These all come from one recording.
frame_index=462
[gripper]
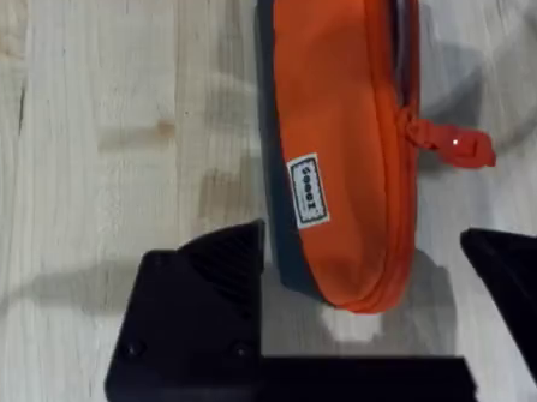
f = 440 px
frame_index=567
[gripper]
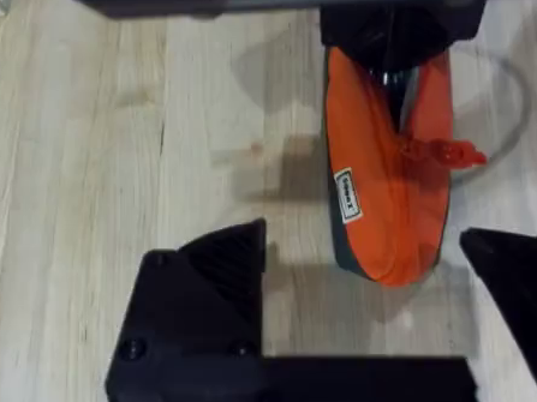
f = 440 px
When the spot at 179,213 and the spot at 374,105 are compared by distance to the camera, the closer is the spot at 374,105.
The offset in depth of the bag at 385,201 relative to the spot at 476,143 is -8 cm.
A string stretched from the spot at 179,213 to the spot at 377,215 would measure 17 cm.
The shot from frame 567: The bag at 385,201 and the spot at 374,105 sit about 6 cm from each other.
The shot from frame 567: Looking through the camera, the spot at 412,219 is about 26 cm away.
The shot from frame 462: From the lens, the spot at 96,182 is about 26 cm away.
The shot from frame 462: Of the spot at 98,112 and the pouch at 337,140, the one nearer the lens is the pouch at 337,140.
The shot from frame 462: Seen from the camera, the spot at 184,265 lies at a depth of 14 cm.
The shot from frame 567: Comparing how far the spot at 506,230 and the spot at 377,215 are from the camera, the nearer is the spot at 377,215.
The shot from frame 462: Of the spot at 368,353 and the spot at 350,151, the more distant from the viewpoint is the spot at 368,353.
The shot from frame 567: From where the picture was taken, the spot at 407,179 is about 26 cm away.
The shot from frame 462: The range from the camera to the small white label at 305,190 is 23 cm.
